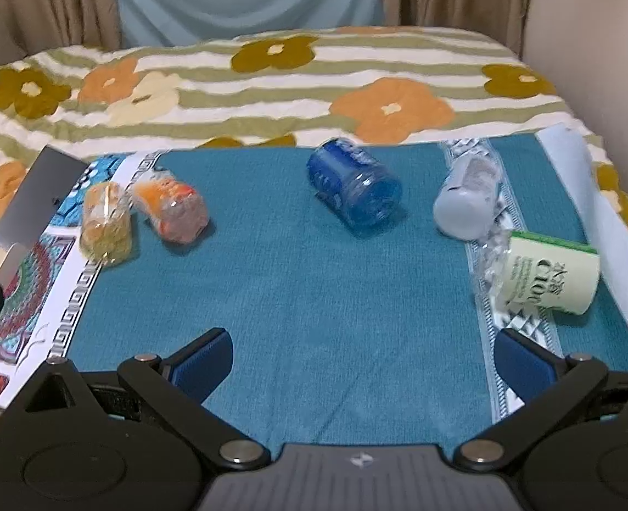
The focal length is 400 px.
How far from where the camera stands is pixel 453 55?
1.082 meters

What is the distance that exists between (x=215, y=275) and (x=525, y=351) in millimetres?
339

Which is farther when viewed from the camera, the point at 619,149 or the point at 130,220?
the point at 619,149

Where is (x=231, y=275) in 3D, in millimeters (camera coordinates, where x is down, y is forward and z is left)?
(20, 401, 82)

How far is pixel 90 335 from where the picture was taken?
1.204 ft

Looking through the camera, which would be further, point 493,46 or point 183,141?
point 493,46

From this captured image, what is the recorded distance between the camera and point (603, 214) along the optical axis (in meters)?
0.322

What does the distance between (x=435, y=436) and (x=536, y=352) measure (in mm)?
211

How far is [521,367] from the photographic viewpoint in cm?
10.4

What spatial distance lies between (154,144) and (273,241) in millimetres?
658

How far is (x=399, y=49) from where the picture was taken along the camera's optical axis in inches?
43.40

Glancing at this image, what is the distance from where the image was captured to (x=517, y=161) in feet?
1.537

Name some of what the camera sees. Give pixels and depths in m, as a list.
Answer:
- green-labelled cup (547, 274): 0.292 m
- white cup (467, 197): 0.357 m
- orange cup (170, 208): 0.393 m
- yellow cup (106, 225): 0.396 m
- blue cup (354, 192): 0.381 m

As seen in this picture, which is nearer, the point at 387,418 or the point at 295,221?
the point at 387,418

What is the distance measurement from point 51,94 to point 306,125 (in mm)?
956

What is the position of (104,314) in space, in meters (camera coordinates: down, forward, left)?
(0.062, 0.383, 0.219)

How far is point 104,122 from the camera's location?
3.423 ft

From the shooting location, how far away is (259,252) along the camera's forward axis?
41.5 centimetres
